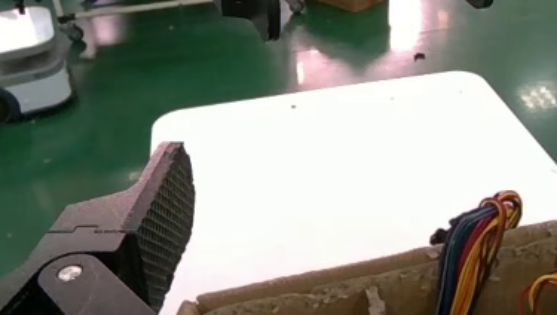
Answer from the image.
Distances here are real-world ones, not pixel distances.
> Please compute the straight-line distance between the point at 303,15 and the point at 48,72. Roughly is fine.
1.2 m.
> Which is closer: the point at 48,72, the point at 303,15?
The point at 48,72.
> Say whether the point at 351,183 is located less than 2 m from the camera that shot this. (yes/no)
Yes.
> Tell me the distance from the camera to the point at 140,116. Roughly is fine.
2.6 m.
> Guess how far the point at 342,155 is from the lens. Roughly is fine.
1.0 m.
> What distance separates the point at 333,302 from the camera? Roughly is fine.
0.4 m.
